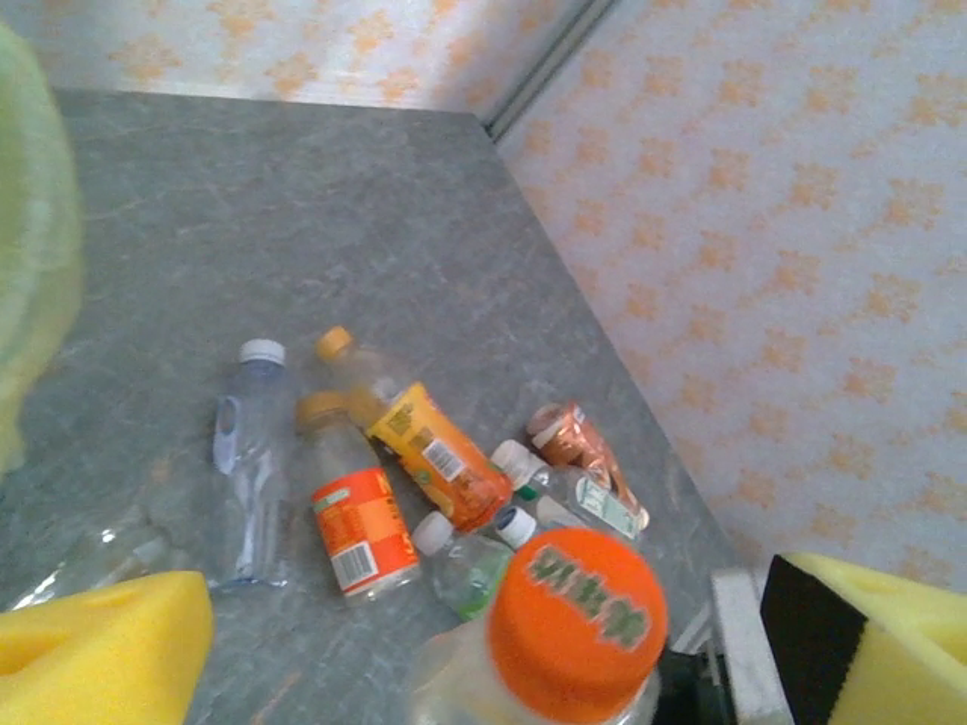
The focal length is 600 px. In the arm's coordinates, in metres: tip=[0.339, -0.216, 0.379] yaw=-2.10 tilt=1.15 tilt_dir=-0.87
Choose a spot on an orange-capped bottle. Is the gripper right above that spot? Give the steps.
Orange-capped bottle: at (574, 623)
Going straight down, the gripper lands at: (121, 704)
Offset right in the image: about 0.022 m
Offset up in the image: about -0.004 m
Image right, in the arm's axes = (cos(yaw), sin(yaw)) = (cos(-2.10), sin(-2.10)) = (-0.505, -0.863)
Image up, in the arm's axes = (-sin(yaw), cos(yaw)) = (0.863, -0.505)
Move = offset right * image right + offset up * image up = 0.022 * (-0.505, -0.863) + (-0.004) * (0.863, -0.505) = (-0.015, -0.017) m
New position = tip + move = (0.339, -0.216) + (-0.015, -0.017) = (0.324, -0.233) m
Distance to move = sqrt((-0.015)^2 + (-0.017)^2) = 0.023 m
Lined up (within 0.02 m)? 0.023 >= 0.02, so no
